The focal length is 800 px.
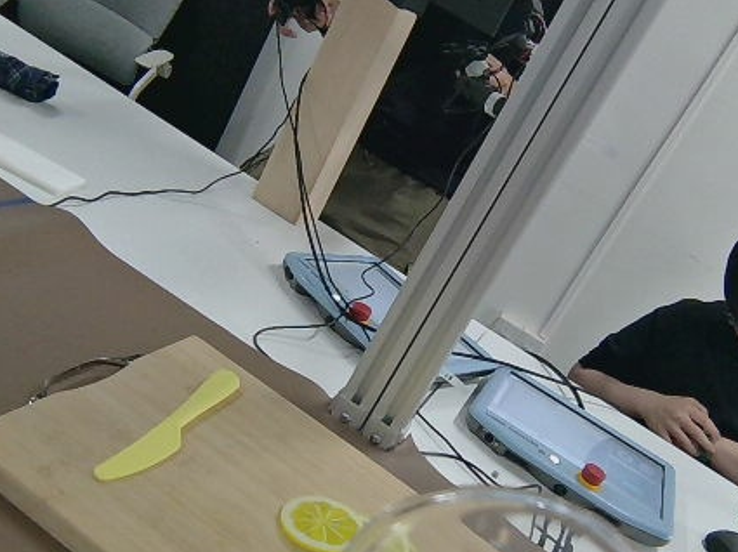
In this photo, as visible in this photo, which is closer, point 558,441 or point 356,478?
point 356,478

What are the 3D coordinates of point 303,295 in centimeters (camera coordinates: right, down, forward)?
(-9.4, 2.9, 115.1)

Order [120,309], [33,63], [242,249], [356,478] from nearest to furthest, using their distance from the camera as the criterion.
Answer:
[356,478], [120,309], [242,249], [33,63]

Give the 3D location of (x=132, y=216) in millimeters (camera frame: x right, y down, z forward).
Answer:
(-323, -82, 1123)

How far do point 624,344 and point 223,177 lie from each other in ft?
2.878

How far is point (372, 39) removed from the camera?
127.6 centimetres

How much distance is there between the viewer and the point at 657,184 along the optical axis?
237.9cm

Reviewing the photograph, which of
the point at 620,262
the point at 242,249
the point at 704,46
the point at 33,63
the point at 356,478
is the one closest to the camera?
the point at 356,478

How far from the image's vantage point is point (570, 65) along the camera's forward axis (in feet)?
1.896

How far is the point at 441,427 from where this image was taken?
1003mm

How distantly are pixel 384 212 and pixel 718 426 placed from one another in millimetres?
783

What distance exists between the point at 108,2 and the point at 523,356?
190.3 cm

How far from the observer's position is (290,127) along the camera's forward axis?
134.5 cm

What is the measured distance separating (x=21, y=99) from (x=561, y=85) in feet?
3.302

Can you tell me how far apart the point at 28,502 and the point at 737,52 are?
2281 millimetres

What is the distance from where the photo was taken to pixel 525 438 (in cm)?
101.3

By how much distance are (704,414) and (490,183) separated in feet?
3.314

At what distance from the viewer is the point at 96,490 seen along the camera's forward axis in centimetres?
48.8

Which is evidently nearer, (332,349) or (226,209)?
(332,349)

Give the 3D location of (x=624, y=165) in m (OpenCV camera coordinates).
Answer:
(0.770, -0.333, 2.396)

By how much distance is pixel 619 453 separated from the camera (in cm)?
110.8

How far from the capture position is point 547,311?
256.6cm
